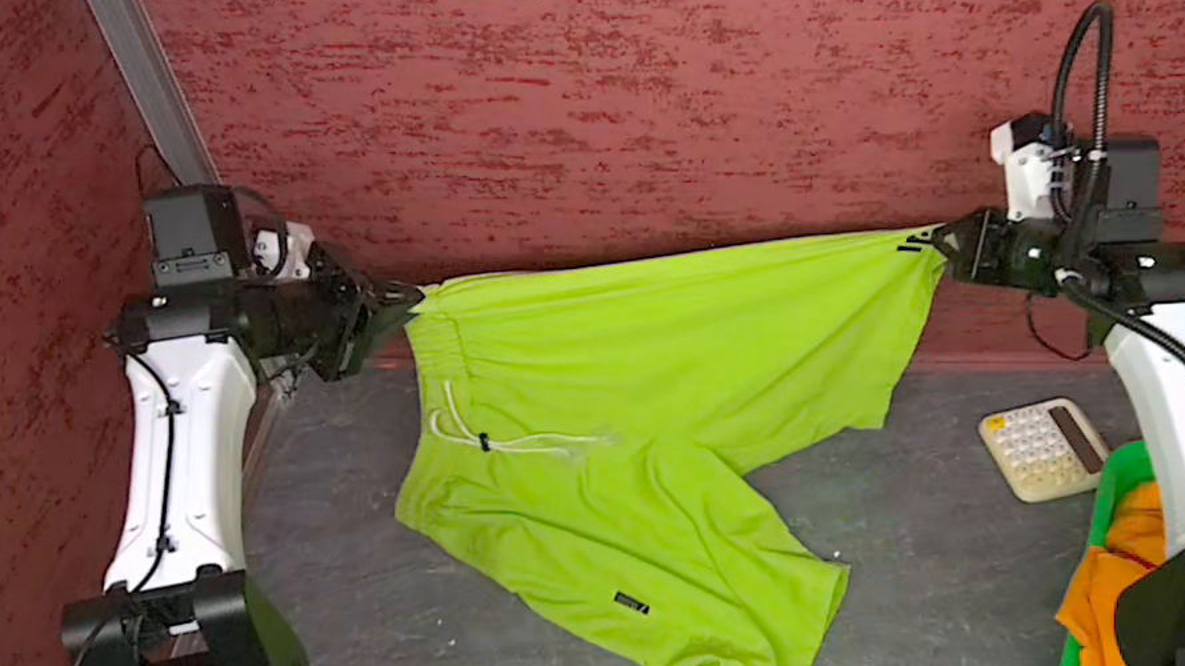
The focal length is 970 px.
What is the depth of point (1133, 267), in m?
0.695
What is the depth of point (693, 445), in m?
1.040
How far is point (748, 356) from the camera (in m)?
0.981
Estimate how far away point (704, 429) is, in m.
1.036
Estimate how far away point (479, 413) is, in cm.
100.0
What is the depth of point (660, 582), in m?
0.996
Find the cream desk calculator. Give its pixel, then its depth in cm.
(1045, 450), 113.9 cm
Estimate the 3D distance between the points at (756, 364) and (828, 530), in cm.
22.4
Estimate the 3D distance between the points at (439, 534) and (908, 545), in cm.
51.8
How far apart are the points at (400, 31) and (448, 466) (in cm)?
43.7
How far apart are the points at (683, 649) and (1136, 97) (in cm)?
73.4
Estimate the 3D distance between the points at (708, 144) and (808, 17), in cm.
16.6
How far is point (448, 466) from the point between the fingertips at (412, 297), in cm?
22.7
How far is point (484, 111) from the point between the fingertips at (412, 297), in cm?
25.4
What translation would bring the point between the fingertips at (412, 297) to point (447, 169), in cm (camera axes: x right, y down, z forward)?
-2.0, -17.1, 18.9
